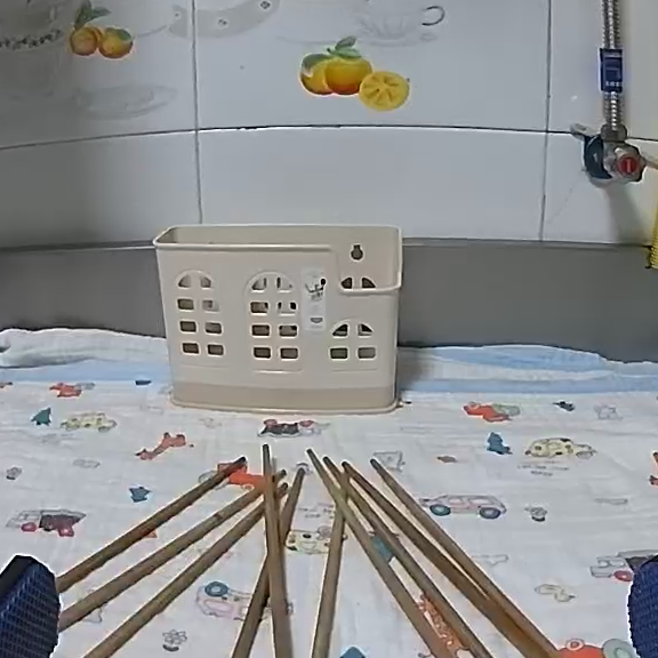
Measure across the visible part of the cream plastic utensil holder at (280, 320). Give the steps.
Actual size ≈ 18.8 cm
Edge pixels: (165, 317), (396, 319)
Apparent size = √((396 − 165)² + (319 − 317)²) = 231 px
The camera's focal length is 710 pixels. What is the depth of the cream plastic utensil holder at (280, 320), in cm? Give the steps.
Depth = focal length × actual size ÷ apparent size = 710 × 18.8 ÷ 231 = 57.8 cm
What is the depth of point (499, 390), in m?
0.619
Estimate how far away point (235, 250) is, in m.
0.531
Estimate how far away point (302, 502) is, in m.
0.466
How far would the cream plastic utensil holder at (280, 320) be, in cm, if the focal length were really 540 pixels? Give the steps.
Depth = focal length × actual size ÷ apparent size = 540 × 18.8 ÷ 231 = 43.9 cm
